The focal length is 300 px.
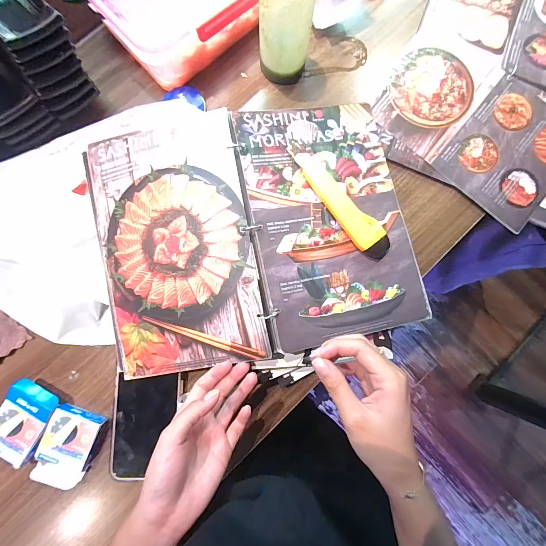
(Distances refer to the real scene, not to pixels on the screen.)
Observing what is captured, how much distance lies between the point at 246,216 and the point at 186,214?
72mm

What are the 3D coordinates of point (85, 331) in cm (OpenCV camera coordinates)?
(-24.1, 7.6, 39.1)

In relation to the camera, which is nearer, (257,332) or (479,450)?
(257,332)

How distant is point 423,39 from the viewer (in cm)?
46.8

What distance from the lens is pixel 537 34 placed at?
468 mm

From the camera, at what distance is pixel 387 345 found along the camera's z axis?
0.380m

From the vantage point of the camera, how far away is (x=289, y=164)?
1.248 ft

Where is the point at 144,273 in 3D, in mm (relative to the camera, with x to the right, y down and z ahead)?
(-157, 1, 369)

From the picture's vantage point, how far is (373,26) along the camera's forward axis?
47.2 centimetres

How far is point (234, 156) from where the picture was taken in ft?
1.186

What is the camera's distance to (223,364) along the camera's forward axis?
0.345m

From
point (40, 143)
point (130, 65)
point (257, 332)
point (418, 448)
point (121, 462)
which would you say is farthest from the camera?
point (418, 448)

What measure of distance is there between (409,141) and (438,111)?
0.063 m

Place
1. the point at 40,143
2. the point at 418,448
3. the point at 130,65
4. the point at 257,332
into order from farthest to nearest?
the point at 418,448 → the point at 130,65 → the point at 40,143 → the point at 257,332

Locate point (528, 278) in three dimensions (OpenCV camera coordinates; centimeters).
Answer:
(111.6, 2.3, 133.0)

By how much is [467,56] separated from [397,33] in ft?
0.364

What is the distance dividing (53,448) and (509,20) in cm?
87.5

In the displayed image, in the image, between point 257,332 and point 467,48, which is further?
point 467,48

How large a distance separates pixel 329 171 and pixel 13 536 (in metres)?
0.596

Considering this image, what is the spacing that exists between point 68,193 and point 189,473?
353 mm

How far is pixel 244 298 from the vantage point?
13.40 inches

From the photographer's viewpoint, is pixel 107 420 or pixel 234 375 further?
pixel 107 420

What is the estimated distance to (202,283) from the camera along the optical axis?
35.1 cm
